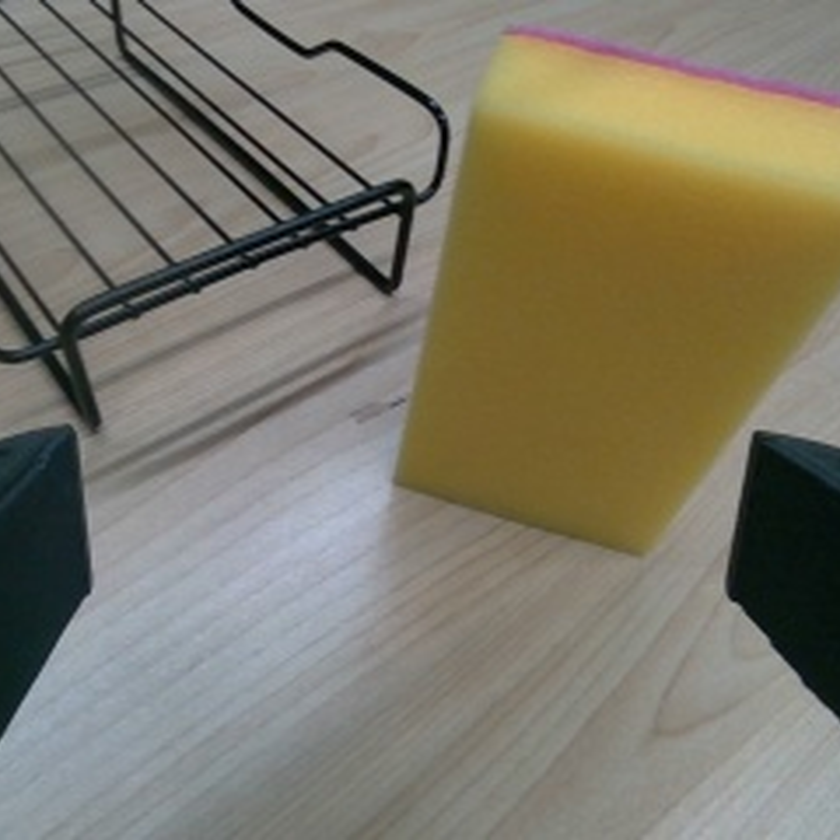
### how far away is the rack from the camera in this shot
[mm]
around 279 millimeters

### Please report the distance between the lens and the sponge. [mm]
around 139 millimeters

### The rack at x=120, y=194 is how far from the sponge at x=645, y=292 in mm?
around 204 millimeters

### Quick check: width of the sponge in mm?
around 67 millimeters

